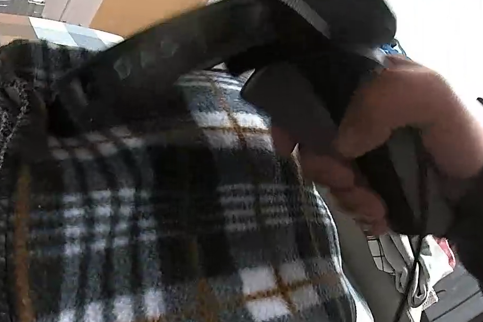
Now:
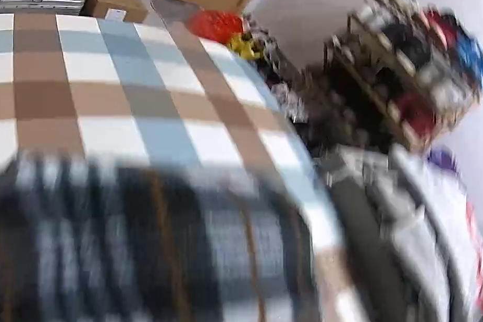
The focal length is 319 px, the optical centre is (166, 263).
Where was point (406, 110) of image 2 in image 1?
hidden
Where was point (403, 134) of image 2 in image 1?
hidden
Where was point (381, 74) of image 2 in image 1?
hidden
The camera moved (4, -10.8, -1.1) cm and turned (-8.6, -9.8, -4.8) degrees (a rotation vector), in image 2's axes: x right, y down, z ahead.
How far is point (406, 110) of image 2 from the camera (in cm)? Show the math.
Same point in image 1: hidden, so can't triangulate
Estimated depth ≈ 88.8 cm
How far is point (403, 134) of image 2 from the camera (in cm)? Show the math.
Same point in image 1: hidden, so can't triangulate
Estimated depth ≈ 92.0 cm
